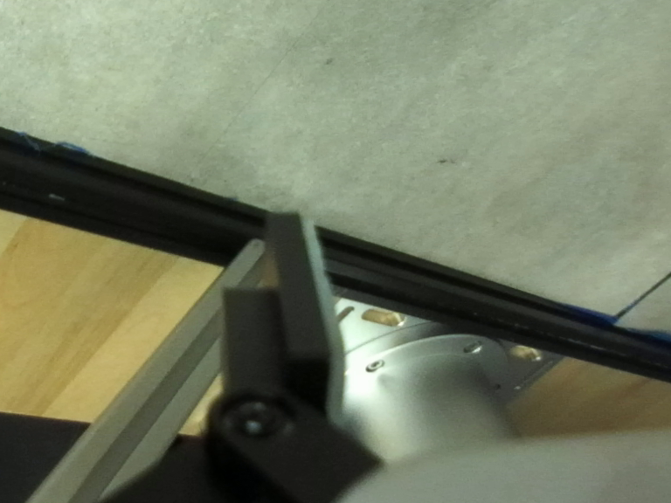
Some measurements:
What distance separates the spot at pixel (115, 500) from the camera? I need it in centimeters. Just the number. 10.0
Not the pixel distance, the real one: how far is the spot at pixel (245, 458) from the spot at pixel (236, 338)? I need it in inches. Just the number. 1.2
